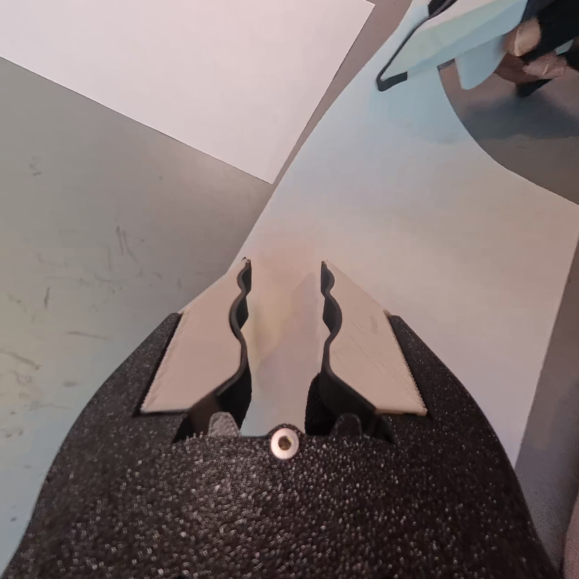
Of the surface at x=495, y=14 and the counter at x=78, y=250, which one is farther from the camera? the counter at x=78, y=250
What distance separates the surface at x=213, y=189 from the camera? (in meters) about 0.181 m
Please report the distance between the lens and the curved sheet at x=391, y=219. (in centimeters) about 18.4 cm
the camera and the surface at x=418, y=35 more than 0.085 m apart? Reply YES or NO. YES
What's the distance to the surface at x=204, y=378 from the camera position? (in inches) about 2.8 in
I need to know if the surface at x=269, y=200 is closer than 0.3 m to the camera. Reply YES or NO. YES
